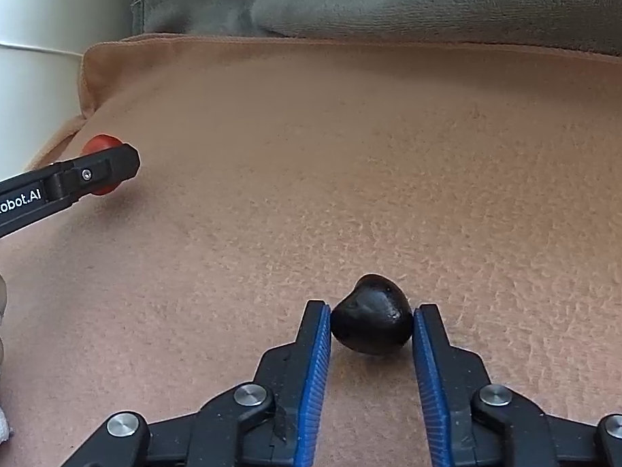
Prompt: If someone meant to list the cherry tomato near (96, 143) and the small dark chestnut-like fruit near (372, 321) from right to left but mistakenly went left to right, which would they name first, the cherry tomato near (96, 143) or the small dark chestnut-like fruit near (372, 321)?
A. the small dark chestnut-like fruit
B. the cherry tomato
Response: B. the cherry tomato

Prompt: Assuming they are the same real size, which would fill less of this camera's frame, the cherry tomato near (96, 143) or the small dark chestnut-like fruit near (372, 321)?
A. the cherry tomato
B. the small dark chestnut-like fruit
Response: A. the cherry tomato

Prompt: If I put my fingers on the right side of the small dark chestnut-like fruit near (372, 321), from the camera's view, are they between the small dark chestnut-like fruit near (372, 321) and the cherry tomato near (96, 143)?
A. no
B. yes
Response: A. no

